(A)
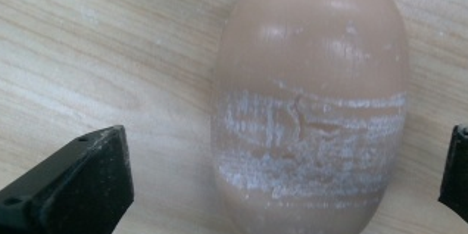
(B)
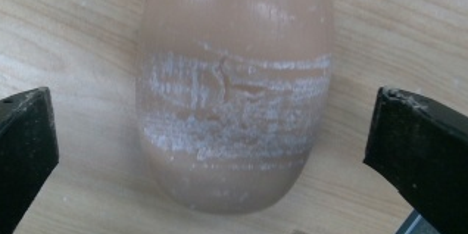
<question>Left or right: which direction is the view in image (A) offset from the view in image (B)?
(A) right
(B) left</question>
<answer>(B)</answer>
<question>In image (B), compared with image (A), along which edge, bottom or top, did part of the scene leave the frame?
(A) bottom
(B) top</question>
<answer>(B)</answer>
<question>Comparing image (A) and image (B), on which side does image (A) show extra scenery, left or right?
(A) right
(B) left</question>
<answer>(B)</answer>
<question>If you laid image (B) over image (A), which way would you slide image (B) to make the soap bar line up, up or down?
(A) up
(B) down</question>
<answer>(B)</answer>
